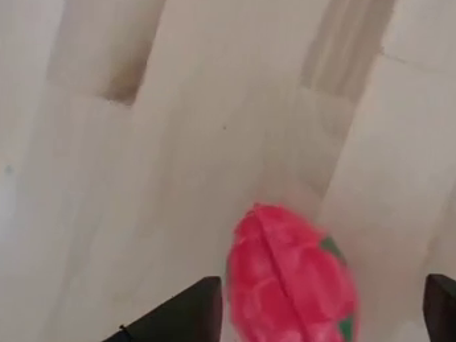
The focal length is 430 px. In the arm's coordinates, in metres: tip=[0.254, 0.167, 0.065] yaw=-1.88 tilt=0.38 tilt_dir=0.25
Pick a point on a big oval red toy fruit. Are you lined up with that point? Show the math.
Big oval red toy fruit: at (288, 279)
Spot straight below the gripper: (334, 269)
Error right in the picture ≈ -0.014 m
Error up in the picture ≈ -0.002 m
Picture right, in the arm's axes = (cos(yaw), sin(yaw)) = (cos(-1.88), sin(-1.88)) = (-0.304, -0.953)
Picture up, in the arm's axes = (-sin(yaw), cos(yaw)) = (0.953, -0.304)
Move = error right · picture right + error up · picture up = -0.014 · (-0.304, -0.953) + (-0.002) · (0.953, -0.304) = (0.002, 0.014) m
New position = tip + move = (0.254, 0.167) + (0.002, 0.014) = (0.256, 0.181) m
Distance to move = √(0.002² + 0.014²) = 0.014 m
Lined up (within 0.02 m)? 0.014 < 0.02, so yes
